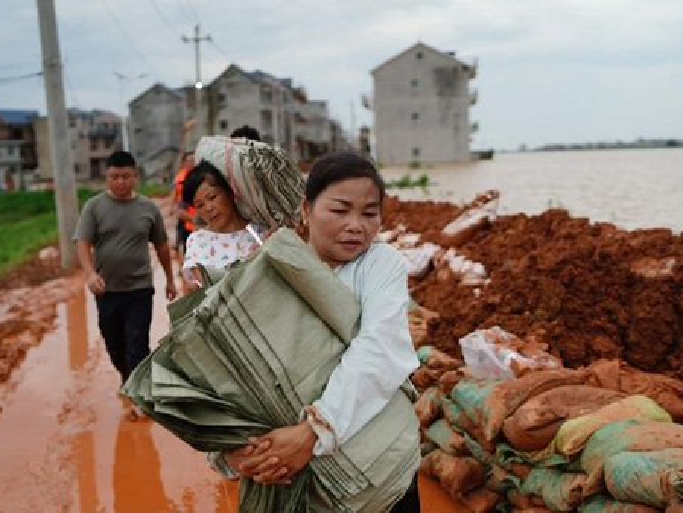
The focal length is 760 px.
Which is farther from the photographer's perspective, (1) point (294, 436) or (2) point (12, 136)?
(2) point (12, 136)

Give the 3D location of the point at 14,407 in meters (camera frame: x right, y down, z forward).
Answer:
(-2.41, 1.11, 5.62)

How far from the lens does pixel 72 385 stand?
6.09 m

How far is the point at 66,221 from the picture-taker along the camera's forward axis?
12310 millimetres

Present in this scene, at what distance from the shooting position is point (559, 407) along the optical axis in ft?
10.4

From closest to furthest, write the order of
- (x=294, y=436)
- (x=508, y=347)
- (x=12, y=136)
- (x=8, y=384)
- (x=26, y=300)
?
1. (x=294, y=436)
2. (x=508, y=347)
3. (x=8, y=384)
4. (x=26, y=300)
5. (x=12, y=136)

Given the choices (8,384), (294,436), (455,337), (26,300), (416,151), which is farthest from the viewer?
(416,151)

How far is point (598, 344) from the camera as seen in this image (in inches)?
163

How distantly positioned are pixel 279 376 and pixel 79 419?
13.2ft

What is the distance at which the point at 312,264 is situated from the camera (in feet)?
5.54

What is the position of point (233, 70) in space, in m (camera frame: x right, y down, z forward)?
(-7.27, -12.50, 51.40)

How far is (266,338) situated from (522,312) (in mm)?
3072

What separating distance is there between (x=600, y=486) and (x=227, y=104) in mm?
51017

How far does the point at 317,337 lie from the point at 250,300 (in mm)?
175

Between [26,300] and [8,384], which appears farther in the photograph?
[26,300]

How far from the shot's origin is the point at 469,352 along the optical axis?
396 centimetres

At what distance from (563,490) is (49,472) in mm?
2859

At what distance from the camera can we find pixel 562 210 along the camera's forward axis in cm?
657

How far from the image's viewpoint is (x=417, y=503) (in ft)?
6.75

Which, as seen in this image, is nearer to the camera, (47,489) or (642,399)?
(642,399)

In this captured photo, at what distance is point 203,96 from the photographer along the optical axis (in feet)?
169

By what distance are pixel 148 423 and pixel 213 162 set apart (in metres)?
2.73

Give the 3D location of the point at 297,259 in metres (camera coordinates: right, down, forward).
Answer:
(-0.10, 0.01, 1.67)
